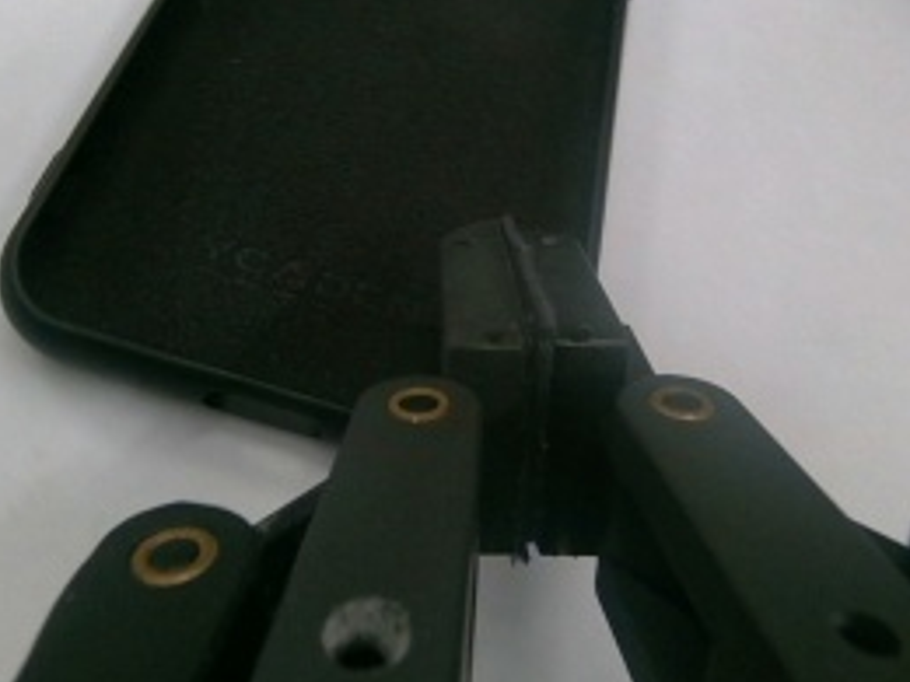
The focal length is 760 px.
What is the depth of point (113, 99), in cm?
11.8
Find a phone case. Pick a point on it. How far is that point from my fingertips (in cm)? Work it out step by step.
Where the fingertips would meet: pixel (492, 320), depth ≈ 11.2 cm
Phone case: pixel (355, 103), depth ≈ 12.4 cm
Forward = object depth − fingertip depth = 12.4 − 11.2 = 1.2 cm
Right of the fingertips ≈ -2.1 cm
Down from the fingertips ≈ -3.5 cm
Straight-line distance = √(forward² + right² + down²) = √(1.2² + (-2.1)² + (-3.5)²) = 4.3 cm
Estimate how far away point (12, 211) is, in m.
0.108
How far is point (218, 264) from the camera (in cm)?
10.3
